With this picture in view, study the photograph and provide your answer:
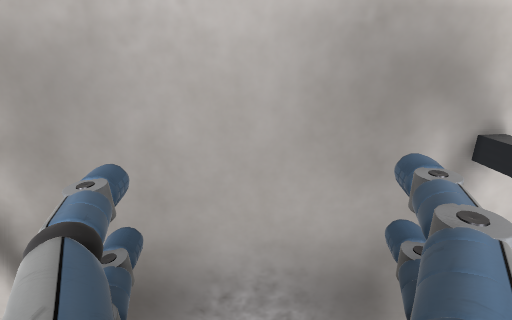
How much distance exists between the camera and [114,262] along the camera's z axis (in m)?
0.114

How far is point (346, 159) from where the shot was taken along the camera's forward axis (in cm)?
68.5

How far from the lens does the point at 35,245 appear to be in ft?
0.225

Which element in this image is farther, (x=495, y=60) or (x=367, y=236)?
(x=367, y=236)

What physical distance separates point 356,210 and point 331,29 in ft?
1.589

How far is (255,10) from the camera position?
0.569m

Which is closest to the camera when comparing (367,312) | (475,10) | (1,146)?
(475,10)

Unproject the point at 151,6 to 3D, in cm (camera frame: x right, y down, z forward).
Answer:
(-23.3, -34.3, 56.9)

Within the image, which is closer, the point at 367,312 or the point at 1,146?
the point at 1,146

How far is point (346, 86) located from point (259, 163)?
29.2cm

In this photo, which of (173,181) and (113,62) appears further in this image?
(173,181)

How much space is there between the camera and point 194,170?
0.702m

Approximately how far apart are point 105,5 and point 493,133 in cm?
99.0

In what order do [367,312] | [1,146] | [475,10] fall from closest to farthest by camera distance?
[475,10] < [1,146] < [367,312]

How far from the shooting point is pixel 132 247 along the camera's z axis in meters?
0.128

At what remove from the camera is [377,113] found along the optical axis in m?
0.642

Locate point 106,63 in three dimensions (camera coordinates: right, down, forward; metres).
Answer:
(-0.358, -0.231, 0.611)

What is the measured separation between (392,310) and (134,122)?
1.007 meters

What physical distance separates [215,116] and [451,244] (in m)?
0.623

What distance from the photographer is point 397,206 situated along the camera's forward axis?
731 mm

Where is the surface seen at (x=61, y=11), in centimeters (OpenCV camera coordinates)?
(-43.9, -33.5, 57.5)

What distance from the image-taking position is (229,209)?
2.434ft

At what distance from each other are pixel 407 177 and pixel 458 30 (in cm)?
67.9
